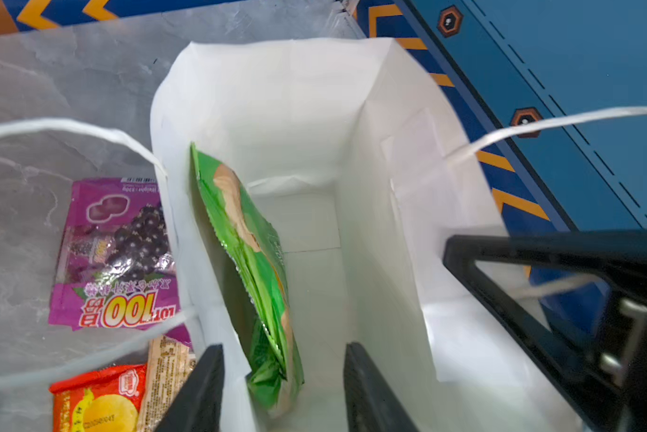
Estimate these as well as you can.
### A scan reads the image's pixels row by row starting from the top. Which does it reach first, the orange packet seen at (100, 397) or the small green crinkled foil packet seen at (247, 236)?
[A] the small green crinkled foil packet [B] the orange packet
[A] the small green crinkled foil packet

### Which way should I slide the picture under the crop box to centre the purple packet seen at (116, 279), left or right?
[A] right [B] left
[A] right

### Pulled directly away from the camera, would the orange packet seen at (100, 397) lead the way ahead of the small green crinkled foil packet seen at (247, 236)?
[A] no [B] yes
[B] yes

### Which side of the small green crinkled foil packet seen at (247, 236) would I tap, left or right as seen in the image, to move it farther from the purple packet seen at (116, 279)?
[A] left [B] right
[A] left

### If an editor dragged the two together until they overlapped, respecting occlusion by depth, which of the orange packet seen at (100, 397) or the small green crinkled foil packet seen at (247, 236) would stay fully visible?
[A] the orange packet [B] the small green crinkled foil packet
[B] the small green crinkled foil packet

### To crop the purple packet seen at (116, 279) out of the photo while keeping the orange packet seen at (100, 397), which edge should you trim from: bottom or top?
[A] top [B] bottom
[A] top

